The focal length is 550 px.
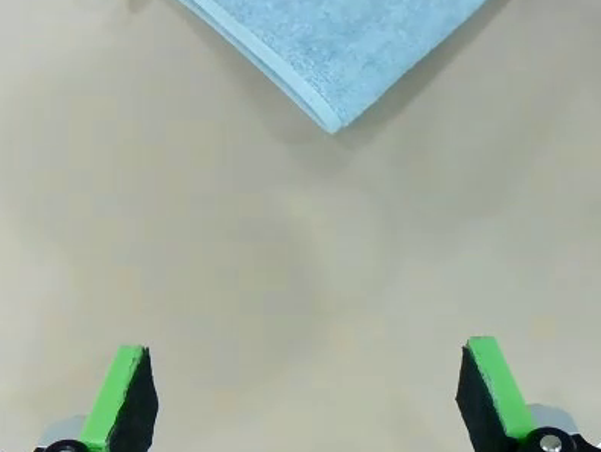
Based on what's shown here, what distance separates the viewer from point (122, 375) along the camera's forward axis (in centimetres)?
12.1

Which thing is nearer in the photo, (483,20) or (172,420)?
(483,20)

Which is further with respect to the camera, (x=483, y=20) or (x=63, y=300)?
(x=63, y=300)

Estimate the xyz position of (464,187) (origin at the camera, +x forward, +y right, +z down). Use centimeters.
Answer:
(30.2, 9.3, -2.1)

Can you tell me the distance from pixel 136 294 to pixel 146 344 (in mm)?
31

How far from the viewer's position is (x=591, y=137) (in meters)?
0.297

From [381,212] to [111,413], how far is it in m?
0.218

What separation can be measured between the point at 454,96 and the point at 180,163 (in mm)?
159

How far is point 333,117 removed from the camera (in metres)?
0.298

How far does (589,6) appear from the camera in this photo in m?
0.289

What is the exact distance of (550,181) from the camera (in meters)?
0.300

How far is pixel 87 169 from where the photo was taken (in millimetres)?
304

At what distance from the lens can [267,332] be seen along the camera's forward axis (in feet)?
1.023

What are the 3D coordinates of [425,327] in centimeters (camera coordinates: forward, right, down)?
(31.0, 7.2, 5.9)

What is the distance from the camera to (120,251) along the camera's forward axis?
309 millimetres

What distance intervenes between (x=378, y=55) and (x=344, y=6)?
1.33 inches

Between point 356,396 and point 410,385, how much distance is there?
3.2cm

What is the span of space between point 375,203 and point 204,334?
0.403ft

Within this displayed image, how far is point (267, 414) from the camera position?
12.48 inches

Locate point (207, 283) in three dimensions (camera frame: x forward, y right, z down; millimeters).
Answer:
(310, -53, 33)
